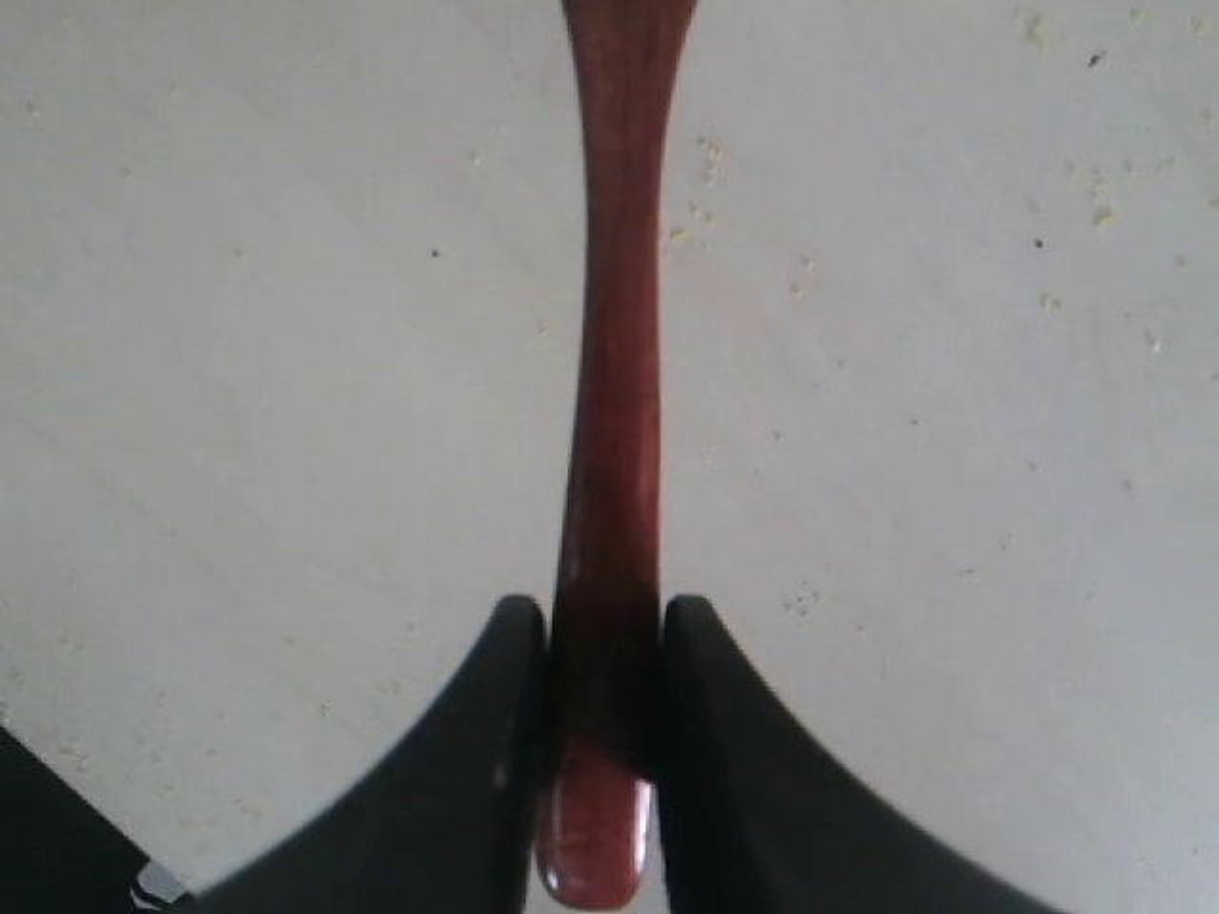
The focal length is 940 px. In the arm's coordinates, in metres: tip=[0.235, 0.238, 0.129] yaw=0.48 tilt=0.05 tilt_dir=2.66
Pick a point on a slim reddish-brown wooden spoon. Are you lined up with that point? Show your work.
Slim reddish-brown wooden spoon: pixel (614, 364)
Going straight down, the gripper lands at: (601, 665)
Offset right in the picture ~ -0.001 m
Offset up in the picture ~ 0.040 m
Picture right, in the arm's axes = (cos(yaw), sin(yaw)) = (cos(0.48), sin(0.48)) = (0.887, 0.462)
Picture up, in the arm's axes = (-sin(yaw), cos(yaw)) = (-0.462, 0.887)
Move = offset right * picture right + offset up * picture up = -0.001 * (0.887, 0.462) + 0.040 * (-0.462, 0.887) = (-0.019, 0.035) m
Goal = tip + move = (0.235, 0.238) + (-0.019, 0.035) = (0.216, 0.273) m
Distance to move = sqrt((-0.019)**2 + 0.035**2) = 0.040 m
Lined up (within 0.02 m)? 0.040 >= 0.02, so no
